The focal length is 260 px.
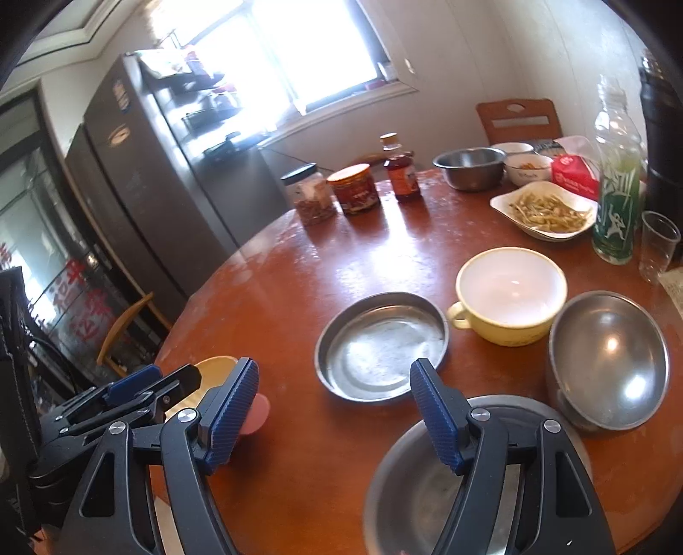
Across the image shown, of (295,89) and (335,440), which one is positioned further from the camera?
(295,89)

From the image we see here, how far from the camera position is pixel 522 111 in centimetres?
74.1

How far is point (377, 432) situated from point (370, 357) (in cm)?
8.5

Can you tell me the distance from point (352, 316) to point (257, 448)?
18.7 cm

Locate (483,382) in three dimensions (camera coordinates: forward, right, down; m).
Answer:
(0.197, 0.129, 0.079)

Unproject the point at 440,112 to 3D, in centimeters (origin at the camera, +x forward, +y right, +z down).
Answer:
(103.1, 52.5, -90.7)

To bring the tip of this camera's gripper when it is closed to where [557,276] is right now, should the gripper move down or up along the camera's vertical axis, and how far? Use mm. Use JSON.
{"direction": "up", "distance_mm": 52}

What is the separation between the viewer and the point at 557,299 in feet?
0.558

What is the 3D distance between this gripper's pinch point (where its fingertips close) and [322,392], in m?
0.148

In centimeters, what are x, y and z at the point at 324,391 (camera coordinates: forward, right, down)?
(26.1, -1.3, 10.3)

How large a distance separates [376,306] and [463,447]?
251 mm

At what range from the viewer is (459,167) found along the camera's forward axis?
424 millimetres

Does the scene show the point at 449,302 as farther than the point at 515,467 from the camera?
Yes

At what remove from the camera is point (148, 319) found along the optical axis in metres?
1.510

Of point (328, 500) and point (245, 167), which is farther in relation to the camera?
point (245, 167)

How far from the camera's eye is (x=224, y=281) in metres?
0.596

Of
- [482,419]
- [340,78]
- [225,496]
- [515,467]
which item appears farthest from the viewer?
[340,78]

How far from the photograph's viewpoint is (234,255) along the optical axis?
2.353 feet

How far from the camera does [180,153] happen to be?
2.603 feet

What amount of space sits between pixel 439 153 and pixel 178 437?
1475mm

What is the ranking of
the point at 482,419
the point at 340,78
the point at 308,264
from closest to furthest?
the point at 482,419 < the point at 308,264 < the point at 340,78

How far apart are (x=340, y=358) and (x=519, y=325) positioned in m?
0.188

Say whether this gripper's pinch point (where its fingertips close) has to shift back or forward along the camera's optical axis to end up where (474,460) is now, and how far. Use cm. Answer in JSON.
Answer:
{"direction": "back", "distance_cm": 7.5}

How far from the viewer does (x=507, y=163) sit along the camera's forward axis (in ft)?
1.298

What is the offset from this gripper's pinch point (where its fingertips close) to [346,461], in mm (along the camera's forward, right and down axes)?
(63, 7, 108)

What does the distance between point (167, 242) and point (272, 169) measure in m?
0.728

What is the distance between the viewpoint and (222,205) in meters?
1.002
